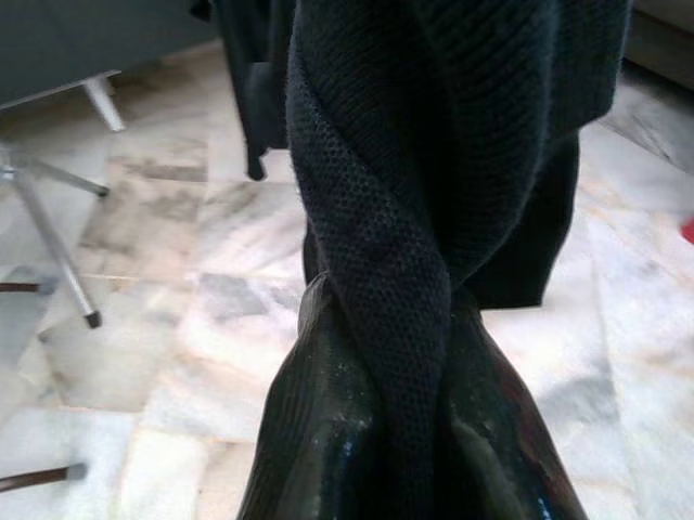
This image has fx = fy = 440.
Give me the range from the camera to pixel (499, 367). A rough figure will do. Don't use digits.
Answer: sixty millimetres
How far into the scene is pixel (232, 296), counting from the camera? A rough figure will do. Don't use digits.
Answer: nine hundred sixty-four millimetres
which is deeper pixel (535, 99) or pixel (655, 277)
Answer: pixel (655, 277)
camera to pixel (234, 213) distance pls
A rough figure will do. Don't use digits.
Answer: one thousand one hundred twenty-one millimetres
